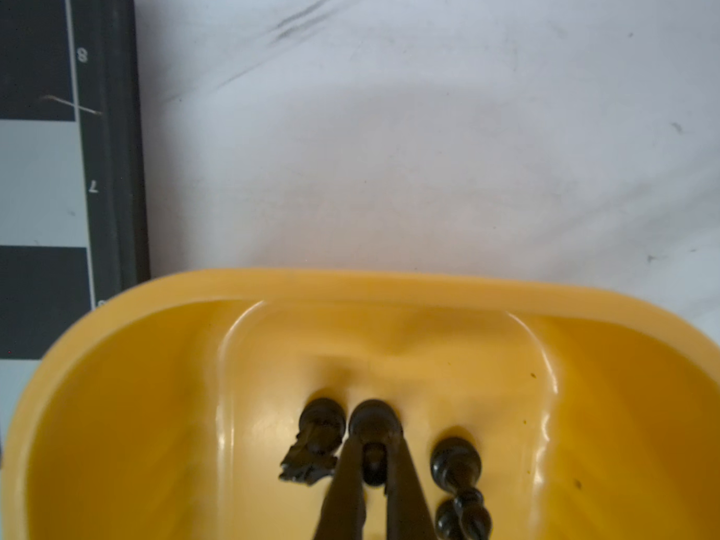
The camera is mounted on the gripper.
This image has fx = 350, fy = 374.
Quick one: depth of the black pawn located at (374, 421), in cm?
13.2 centimetres

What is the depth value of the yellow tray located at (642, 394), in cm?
9.4 centimetres

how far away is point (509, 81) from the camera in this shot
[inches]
4.7 inches

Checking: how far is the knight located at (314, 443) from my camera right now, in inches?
4.7 inches

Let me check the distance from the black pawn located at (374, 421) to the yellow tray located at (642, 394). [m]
0.083 metres

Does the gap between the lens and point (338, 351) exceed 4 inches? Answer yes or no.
Yes

